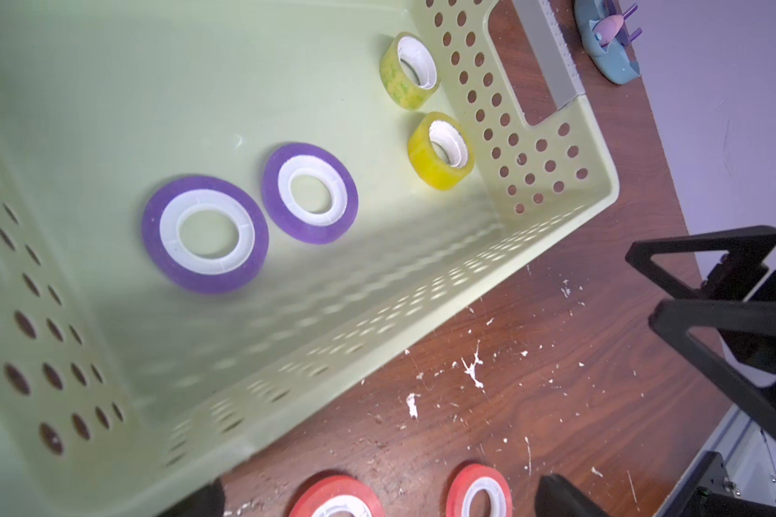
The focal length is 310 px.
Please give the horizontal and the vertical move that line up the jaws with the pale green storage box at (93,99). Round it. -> left by 13cm and up by 10cm
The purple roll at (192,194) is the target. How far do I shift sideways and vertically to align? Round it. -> left by 9cm and up by 6cm
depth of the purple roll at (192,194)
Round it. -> 15cm
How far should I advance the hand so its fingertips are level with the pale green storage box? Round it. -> 10cm
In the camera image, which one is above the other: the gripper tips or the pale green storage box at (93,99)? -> the pale green storage box at (93,99)
